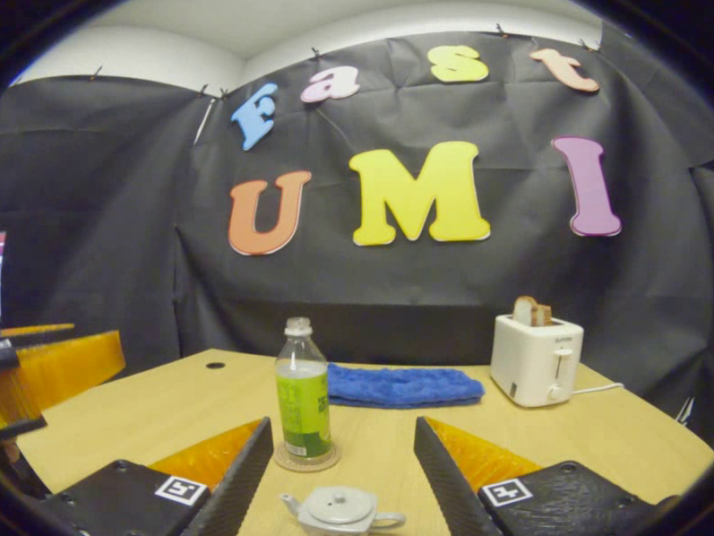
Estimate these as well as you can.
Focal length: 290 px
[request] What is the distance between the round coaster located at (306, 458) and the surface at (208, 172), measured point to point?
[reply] Approximately 108.5 cm
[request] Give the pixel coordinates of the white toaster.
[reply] (534, 359)
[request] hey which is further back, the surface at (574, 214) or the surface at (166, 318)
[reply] The surface at (166, 318)
